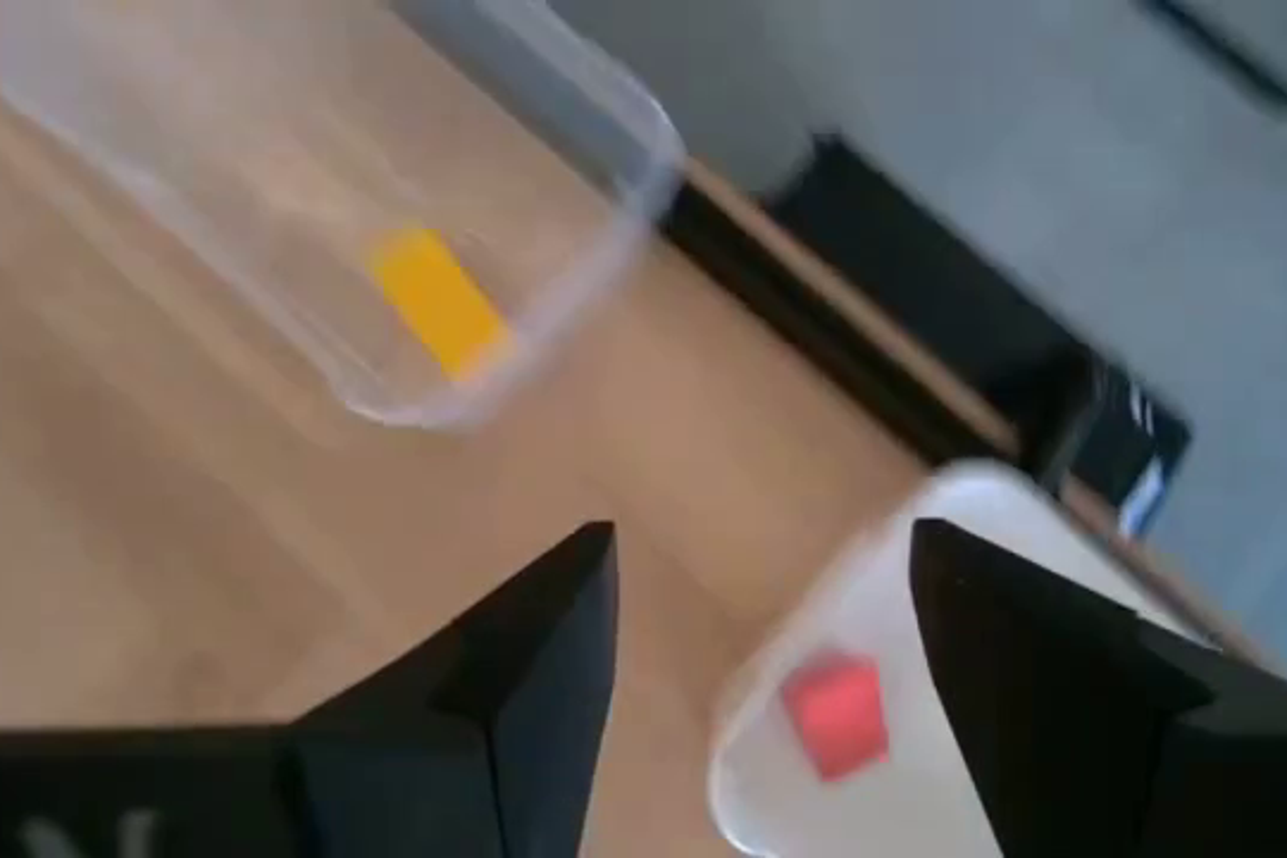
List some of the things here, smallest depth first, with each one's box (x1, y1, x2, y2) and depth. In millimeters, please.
- white plastic bin: [708, 462, 1194, 858], 299 mm
- yellow block: [372, 229, 510, 381], 300 mm
- red block: [782, 653, 889, 782], 301 mm

